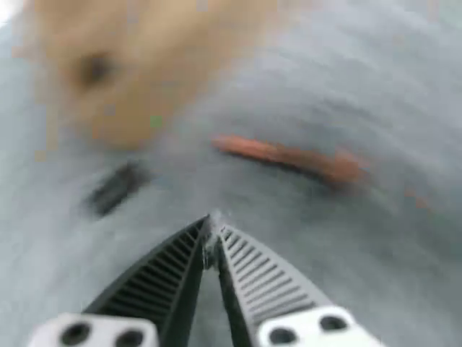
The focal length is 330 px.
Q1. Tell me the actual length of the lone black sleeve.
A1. Best guess, 46 millimeters.

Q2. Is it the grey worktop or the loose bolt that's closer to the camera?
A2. The grey worktop.

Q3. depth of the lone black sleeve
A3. 208 millimeters from the camera.

